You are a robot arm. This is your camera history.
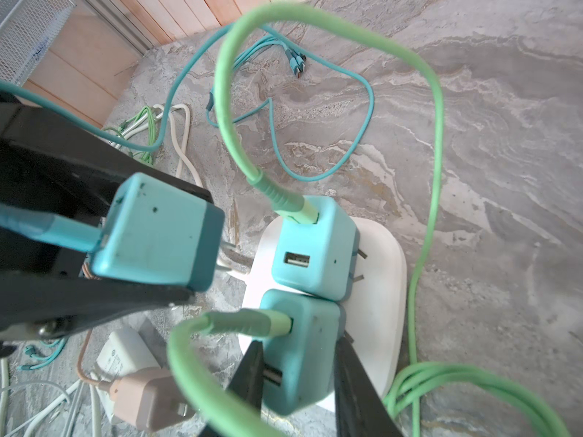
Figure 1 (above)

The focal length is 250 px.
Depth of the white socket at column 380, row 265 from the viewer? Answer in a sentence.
From the look of it, the white socket at column 380, row 265 is 12.4 cm from the camera.

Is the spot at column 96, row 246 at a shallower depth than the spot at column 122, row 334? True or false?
True

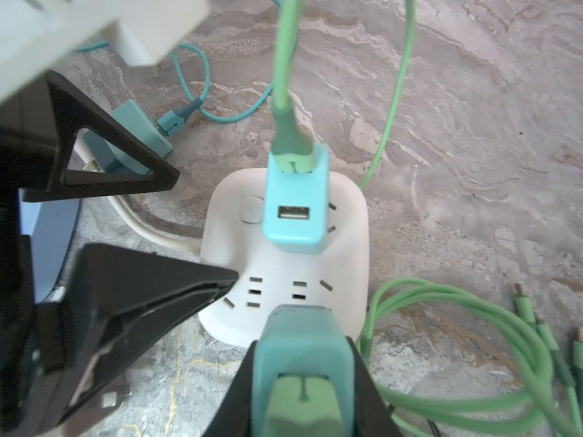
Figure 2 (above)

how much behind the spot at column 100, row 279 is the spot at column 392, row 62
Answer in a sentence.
The depth gap between the spot at column 100, row 279 and the farther spot at column 392, row 62 is 12.8 cm.

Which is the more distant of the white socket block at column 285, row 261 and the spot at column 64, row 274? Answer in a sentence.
Ranking the white socket block at column 285, row 261 and the spot at column 64, row 274 by depth, the farther comes out as the spot at column 64, row 274.

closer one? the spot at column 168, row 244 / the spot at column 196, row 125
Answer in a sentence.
Comparing the spot at column 168, row 244 with the spot at column 196, row 125, the nearer to the camera is the spot at column 168, row 244.

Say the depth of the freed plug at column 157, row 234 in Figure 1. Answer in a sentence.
From the look of it, the freed plug at column 157, row 234 in Figure 1 is 10.0 cm from the camera.

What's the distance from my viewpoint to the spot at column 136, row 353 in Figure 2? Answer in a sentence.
Along the camera's viewing axis, the spot at column 136, row 353 in Figure 2 is 10.3 cm out.

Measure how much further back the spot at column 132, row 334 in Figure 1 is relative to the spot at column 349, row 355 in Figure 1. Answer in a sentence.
Along the optical axis, the spot at column 132, row 334 in Figure 1 is offset behind the spot at column 349, row 355 in Figure 1 by 16.2 cm.

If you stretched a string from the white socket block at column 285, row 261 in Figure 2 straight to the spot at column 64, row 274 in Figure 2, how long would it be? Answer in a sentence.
The distance of the white socket block at column 285, row 261 in Figure 2 from the spot at column 64, row 274 in Figure 2 is about 17.4 cm.

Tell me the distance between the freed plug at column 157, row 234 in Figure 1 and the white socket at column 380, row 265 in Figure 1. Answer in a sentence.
The distance of the freed plug at column 157, row 234 in Figure 1 from the white socket at column 380, row 265 in Figure 1 is about 10.3 cm.

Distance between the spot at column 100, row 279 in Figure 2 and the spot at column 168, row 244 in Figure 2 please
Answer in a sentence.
The distance from the spot at column 100, row 279 in Figure 2 to the spot at column 168, row 244 in Figure 2 is 10.7 cm.

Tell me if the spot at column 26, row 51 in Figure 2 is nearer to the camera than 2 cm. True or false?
False

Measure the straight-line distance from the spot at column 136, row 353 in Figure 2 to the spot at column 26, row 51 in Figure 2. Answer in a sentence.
The Euclidean distance from the spot at column 136, row 353 in Figure 2 to the spot at column 26, row 51 in Figure 2 measures 10.0 cm.

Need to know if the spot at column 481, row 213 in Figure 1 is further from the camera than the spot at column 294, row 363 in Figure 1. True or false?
True

